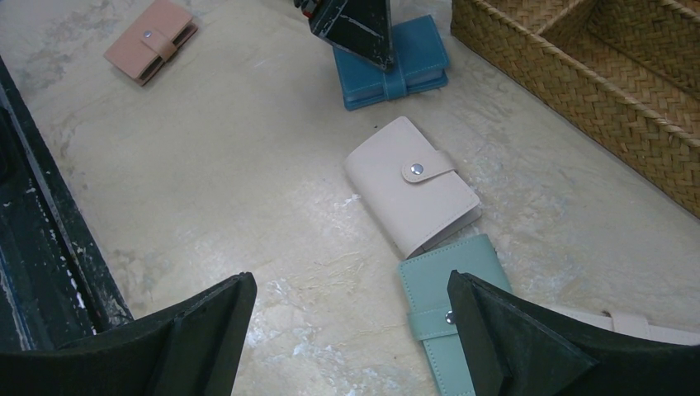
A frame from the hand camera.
Which way, left or right, is the wrong direction to pan the camera to centre the pale teal-green wallet at pixel (467, 256)?
left
Does the left half of the photo contain less or more of the pale teal-green wallet at pixel (467, 256) than the right half?
less
After exchanging the two side halves of this picture, would the right half contain the part of the card holder at pixel (163, 28)?
yes
